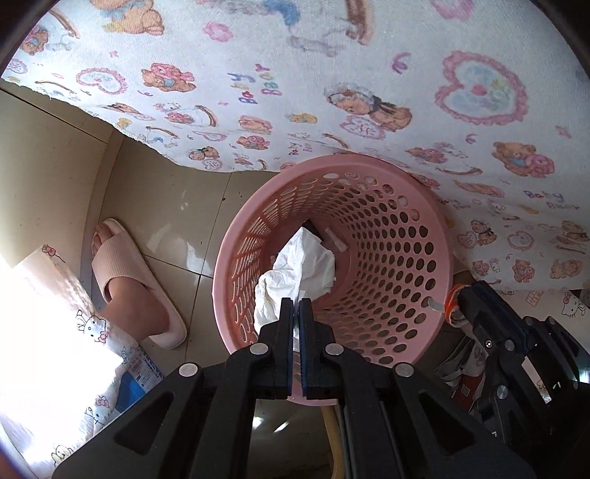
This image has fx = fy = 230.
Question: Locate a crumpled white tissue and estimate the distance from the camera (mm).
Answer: [295, 272], 133 mm

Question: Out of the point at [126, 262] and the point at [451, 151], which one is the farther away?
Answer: The point at [126, 262] is deeper.

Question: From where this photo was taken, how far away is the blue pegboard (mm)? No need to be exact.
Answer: I don't see the blue pegboard anywhere in the frame.

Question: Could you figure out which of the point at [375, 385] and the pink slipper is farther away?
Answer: I'd go with the pink slipper.

